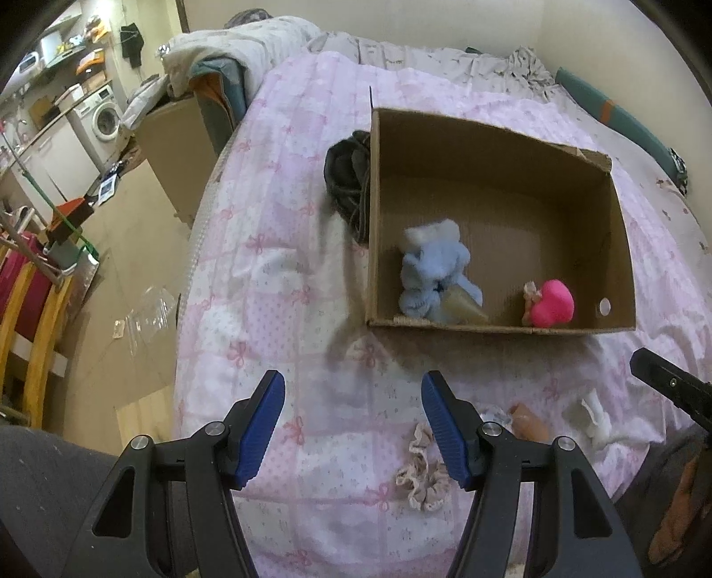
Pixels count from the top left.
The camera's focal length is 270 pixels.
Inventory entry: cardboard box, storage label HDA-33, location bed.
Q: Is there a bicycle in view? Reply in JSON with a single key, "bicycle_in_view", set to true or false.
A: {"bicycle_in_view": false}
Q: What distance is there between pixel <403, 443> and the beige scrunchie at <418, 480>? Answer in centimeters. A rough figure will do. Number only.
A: 4
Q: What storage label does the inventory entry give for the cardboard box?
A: The storage label given for the cardboard box is HDA-33.
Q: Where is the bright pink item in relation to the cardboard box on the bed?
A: The bright pink item is inside the cardboard box, to the right of the light blue plush.
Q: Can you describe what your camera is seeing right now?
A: I see a cluttered room where a bed with a pink and white patterned cover holds a cardboard box with a few soft items in it, more small items lie in front of the box, and a washing machine stands in the background on the left.
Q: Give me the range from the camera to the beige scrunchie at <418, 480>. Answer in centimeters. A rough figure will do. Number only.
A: 17
